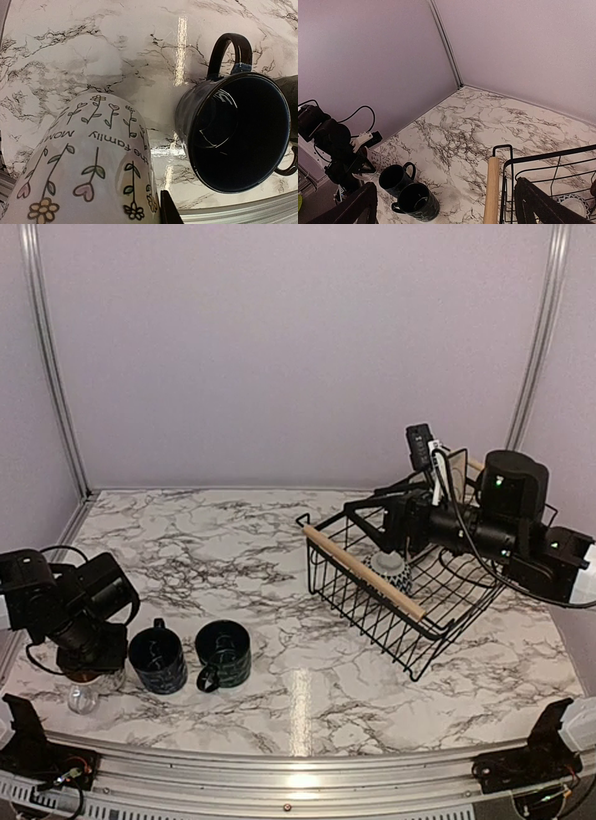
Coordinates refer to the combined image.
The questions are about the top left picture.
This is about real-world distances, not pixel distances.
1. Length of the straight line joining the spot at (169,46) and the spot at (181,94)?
The real-world distance between the spot at (169,46) and the spot at (181,94) is approximately 5.4 cm.
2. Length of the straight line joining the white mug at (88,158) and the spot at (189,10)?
The real-world distance between the white mug at (88,158) and the spot at (189,10) is approximately 18.4 cm.
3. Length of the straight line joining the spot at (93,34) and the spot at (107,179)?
The real-world distance between the spot at (93,34) and the spot at (107,179) is approximately 16.4 cm.
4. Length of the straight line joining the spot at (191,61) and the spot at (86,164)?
The real-world distance between the spot at (191,61) and the spot at (86,164) is approximately 15.0 cm.
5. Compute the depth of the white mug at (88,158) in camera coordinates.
The z-distance from the camera to the white mug at (88,158) is 6.5 cm.
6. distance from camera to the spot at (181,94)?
The spot at (181,94) lies at roughly 17.1 cm from the camera.
